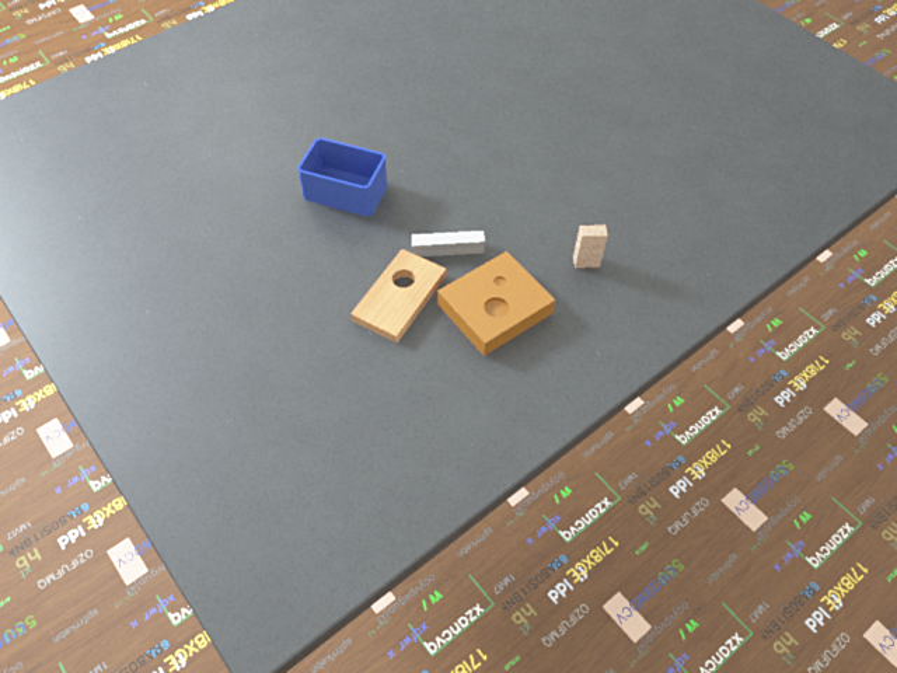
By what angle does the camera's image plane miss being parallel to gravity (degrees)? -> 56°
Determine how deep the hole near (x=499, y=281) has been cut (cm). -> 0.4 cm
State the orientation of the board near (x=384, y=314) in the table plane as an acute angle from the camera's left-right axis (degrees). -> 60°
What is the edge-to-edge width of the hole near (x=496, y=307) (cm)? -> 2.8 cm
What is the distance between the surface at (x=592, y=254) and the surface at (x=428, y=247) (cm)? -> 19.4 cm
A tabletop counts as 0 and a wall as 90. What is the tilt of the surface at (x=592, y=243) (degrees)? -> 89°
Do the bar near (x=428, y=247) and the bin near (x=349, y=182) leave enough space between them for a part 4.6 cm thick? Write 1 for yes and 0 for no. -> 1
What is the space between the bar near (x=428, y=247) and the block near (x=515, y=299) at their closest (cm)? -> 3.0 cm
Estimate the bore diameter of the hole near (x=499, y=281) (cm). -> 1.4 cm
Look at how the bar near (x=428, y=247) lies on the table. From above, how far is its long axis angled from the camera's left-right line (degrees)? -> 5°
